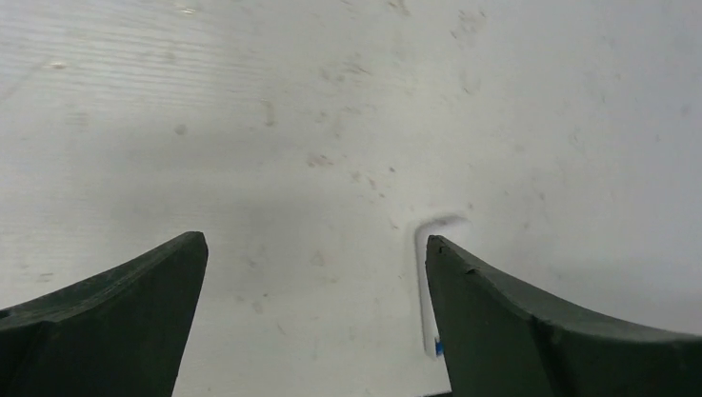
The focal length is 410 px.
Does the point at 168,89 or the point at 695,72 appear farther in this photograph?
the point at 695,72

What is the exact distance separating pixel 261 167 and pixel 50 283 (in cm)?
15.6

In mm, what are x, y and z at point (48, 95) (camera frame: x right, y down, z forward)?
(-180, -61, 233)

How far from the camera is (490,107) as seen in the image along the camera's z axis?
37.4 cm

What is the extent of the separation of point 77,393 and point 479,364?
0.272 feet

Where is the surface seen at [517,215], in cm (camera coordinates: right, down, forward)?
(16.4, 1.7, 41.6)

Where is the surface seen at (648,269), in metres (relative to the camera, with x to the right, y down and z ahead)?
(0.370, 0.089, 0.530)

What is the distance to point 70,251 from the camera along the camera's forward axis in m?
0.25

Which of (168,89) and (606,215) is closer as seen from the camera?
(168,89)

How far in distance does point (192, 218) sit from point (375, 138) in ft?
0.50

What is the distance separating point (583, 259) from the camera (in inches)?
18.60

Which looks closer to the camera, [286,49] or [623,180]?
[286,49]

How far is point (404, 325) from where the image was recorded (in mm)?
383

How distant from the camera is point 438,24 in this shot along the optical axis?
1.096 feet

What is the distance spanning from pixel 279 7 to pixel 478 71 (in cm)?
18.1

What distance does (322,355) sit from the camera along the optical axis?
1.155 feet

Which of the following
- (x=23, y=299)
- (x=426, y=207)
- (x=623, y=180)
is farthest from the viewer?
(x=623, y=180)

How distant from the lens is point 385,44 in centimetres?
31.8

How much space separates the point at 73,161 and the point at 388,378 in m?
0.32

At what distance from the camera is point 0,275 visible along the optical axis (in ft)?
0.79

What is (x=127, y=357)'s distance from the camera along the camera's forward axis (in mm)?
89

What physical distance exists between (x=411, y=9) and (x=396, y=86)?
5.9 cm

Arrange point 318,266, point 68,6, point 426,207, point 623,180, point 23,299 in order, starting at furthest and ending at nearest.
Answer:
point 623,180 > point 426,207 > point 318,266 > point 23,299 > point 68,6
